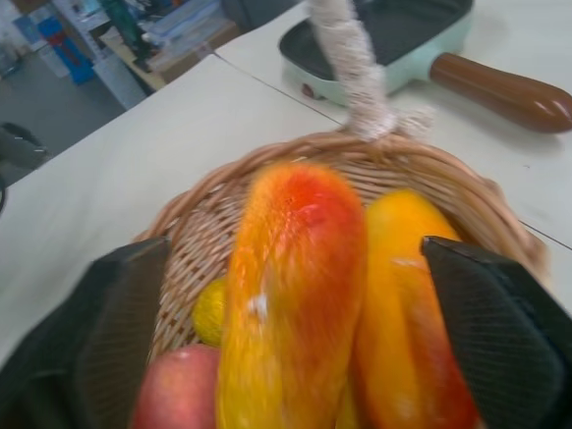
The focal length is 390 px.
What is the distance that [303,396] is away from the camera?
12.0cm

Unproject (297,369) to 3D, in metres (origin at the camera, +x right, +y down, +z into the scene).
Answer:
(0.004, 0.048, 0.121)

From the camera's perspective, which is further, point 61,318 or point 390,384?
point 390,384

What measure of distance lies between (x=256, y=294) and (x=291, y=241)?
0.021 meters

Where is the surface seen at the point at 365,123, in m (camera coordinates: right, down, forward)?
(0.040, -0.046, 0.198)

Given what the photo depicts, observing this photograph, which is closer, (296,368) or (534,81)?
(296,368)

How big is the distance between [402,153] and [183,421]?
156 mm

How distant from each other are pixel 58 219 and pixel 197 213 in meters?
0.301

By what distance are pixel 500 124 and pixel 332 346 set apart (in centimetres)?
26.6

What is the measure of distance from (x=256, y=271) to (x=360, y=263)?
37 millimetres

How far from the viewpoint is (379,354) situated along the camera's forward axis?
0.142m

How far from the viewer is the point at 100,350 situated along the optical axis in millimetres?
63

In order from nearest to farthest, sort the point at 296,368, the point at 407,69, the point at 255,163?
the point at 296,368
the point at 255,163
the point at 407,69

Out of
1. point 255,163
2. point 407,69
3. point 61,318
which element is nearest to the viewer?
point 61,318

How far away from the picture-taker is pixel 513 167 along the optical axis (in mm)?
281

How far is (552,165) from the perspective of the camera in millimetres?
270

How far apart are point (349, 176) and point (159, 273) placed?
139 millimetres

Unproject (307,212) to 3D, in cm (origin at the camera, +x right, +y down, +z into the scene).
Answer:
(0.7, -0.1, 13.6)

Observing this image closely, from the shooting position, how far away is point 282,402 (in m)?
0.118

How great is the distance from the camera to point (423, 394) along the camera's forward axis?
12.8 centimetres

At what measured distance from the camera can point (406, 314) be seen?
0.143 m

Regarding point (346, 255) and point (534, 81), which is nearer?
point (346, 255)

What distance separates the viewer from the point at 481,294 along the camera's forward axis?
0.076 metres
